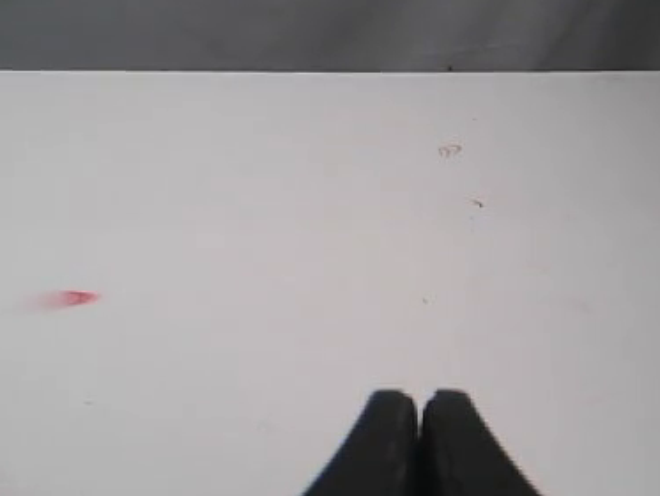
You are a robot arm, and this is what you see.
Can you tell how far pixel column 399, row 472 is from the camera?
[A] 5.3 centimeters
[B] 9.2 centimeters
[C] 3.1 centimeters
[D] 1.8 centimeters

B

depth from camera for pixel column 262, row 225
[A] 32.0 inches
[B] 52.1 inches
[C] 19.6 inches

C

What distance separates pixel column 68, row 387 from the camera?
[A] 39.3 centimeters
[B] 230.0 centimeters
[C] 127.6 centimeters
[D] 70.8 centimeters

A

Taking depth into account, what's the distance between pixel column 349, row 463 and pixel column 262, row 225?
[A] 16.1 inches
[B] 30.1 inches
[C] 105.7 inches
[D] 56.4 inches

A

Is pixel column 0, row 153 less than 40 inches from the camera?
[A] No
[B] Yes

B

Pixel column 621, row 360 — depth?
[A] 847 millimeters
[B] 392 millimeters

B

